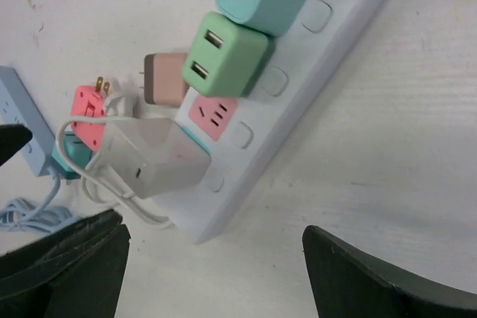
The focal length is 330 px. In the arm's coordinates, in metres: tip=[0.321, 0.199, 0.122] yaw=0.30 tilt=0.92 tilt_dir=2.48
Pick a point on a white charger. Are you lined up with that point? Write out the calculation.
White charger: at (153, 161)
Where the gripper would land if lowered vertically: (307, 200)
Offset right in the image ≈ -0.066 m
Offset up in the image ≈ 0.029 m
Image right, in the arm's axes = (cos(yaw), sin(yaw)) = (cos(0.30), sin(0.30)) = (0.955, 0.296)
Image up, in the arm's axes = (-sin(yaw), cos(yaw)) = (-0.296, 0.955)
Move = offset right * image right + offset up * image up = -0.066 * (0.955, 0.296) + 0.029 * (-0.296, 0.955) = (-0.072, 0.008) m
New position = tip + move = (0.321, 0.199) + (-0.072, 0.008) = (0.249, 0.207) m
Distance to move = sqrt((-0.072)^2 + 0.008^2) = 0.072 m
Lined up (within 0.02 m)? 0.072 >= 0.02, so no
